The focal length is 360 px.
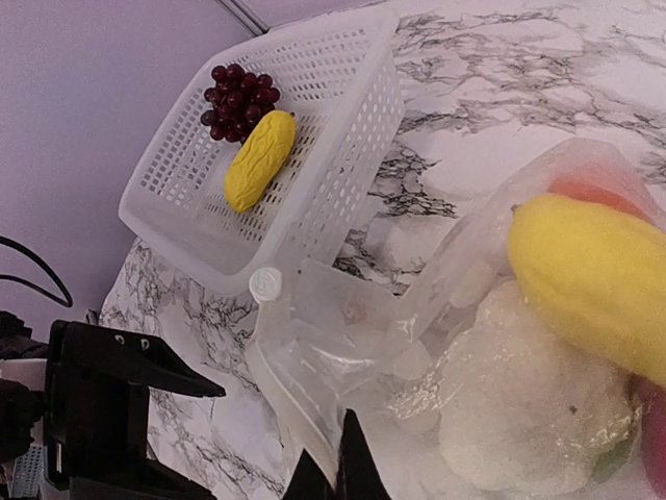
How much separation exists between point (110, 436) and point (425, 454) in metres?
0.194

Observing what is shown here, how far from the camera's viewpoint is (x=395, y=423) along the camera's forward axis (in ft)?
0.695

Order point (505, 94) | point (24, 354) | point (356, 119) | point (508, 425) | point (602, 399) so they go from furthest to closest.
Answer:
point (505, 94)
point (356, 119)
point (24, 354)
point (508, 425)
point (602, 399)

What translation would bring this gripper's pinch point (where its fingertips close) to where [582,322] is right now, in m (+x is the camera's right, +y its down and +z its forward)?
(0.103, -0.021, 0.023)

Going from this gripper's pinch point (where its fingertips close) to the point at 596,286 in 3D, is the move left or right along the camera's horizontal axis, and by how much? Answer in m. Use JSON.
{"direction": "right", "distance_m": 0.101}

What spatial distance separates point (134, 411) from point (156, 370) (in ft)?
0.217

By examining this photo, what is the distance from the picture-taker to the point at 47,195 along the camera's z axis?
0.530m

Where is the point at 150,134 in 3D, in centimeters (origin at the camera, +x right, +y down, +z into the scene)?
(-35.3, -22.7, 64.6)

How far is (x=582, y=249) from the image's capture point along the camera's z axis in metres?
0.112

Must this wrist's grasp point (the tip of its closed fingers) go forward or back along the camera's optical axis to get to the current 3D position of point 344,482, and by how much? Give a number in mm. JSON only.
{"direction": "back", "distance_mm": 32}

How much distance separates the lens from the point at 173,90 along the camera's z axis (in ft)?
2.139

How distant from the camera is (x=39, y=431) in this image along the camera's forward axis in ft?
0.441

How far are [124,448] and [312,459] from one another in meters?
0.172

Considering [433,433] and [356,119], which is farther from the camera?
[356,119]

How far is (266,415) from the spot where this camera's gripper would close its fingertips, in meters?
0.223

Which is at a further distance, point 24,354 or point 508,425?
point 24,354

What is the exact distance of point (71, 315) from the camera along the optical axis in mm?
616

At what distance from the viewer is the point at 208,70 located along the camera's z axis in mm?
454

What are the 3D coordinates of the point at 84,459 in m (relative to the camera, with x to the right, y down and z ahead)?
(-0.132, 0.117, 0.142)

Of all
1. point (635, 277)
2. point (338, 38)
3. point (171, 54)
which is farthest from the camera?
point (171, 54)

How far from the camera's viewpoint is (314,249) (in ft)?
0.871

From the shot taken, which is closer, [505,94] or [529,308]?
[529,308]

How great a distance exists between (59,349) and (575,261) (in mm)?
248

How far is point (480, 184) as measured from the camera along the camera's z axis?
258mm

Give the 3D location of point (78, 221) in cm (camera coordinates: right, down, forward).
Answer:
(-48.0, -5.0, 58.7)

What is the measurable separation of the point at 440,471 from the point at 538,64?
34.3 cm

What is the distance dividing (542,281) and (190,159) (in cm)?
47.3
